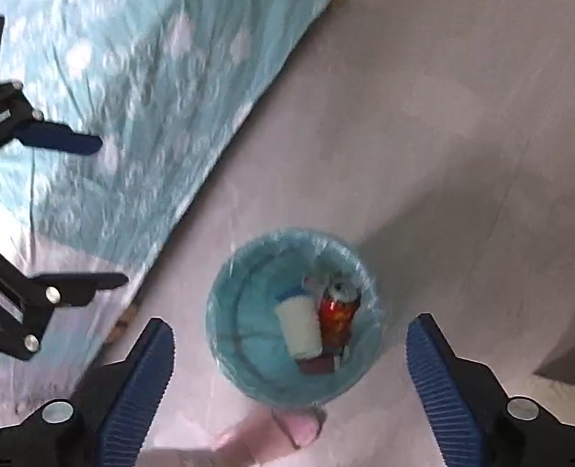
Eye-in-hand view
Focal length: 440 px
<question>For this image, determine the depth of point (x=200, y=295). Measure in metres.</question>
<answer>Approximately 0.856 m.</answer>
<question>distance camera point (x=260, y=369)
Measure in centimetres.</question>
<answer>Close to 63.6 cm.</answer>
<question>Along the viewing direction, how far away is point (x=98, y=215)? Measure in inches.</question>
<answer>Its depth is about 25.6 in.</answer>
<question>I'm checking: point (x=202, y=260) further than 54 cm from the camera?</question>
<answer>yes</answer>
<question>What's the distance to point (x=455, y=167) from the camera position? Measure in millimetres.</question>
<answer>The camera is 774 mm from point (x=455, y=167).</answer>
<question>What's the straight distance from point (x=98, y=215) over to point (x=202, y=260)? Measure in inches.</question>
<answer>I get 10.7 in.</answer>
